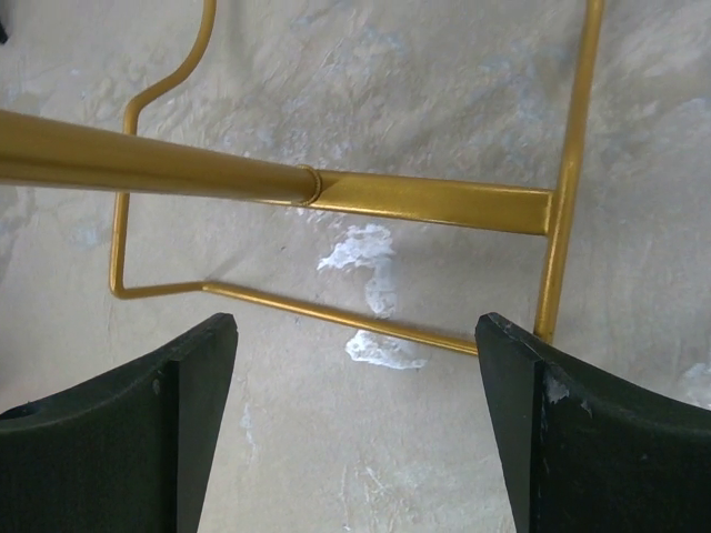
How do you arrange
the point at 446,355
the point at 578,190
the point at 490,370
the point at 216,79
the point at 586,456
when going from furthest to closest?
the point at 216,79, the point at 446,355, the point at 578,190, the point at 490,370, the point at 586,456

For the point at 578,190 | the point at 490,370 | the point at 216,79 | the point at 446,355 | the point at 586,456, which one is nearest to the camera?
the point at 586,456

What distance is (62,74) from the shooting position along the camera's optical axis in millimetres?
251

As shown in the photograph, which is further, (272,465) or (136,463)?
(272,465)

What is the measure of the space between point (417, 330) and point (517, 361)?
0.239ft

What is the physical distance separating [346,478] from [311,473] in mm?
17

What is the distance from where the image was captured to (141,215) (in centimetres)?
23.8

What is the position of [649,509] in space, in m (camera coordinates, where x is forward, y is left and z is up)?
(0.063, -0.039, -0.032)

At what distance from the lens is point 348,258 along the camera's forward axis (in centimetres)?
19.4

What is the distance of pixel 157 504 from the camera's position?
0.093 meters

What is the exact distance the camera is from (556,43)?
0.157 m

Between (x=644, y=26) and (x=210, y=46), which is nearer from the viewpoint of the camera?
(x=644, y=26)

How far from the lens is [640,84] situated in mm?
149

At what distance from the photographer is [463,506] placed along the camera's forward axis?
184 mm

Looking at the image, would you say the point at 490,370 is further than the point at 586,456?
Yes

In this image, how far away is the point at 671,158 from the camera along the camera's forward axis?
14.7cm

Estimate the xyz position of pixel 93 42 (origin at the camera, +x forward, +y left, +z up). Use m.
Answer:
(0.241, 0.130, 0.111)

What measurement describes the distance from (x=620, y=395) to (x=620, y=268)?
0.280 ft

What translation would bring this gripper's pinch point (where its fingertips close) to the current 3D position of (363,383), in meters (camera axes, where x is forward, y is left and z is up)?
(0.047, -0.003, -0.030)

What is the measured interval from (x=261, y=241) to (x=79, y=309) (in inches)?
4.94

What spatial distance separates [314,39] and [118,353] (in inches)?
7.26

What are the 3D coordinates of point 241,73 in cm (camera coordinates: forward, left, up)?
(20.7, 4.9, 8.2)

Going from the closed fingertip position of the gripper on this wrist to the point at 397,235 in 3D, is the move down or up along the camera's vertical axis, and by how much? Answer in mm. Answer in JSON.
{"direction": "up", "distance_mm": 29}

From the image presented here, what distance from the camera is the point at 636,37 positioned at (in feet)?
0.486

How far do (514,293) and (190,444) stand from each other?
0.116m

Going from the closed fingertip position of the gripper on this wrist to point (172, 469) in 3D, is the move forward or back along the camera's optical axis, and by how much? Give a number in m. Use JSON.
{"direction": "back", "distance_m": 0.050}

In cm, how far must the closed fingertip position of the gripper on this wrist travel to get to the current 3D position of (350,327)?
4.8
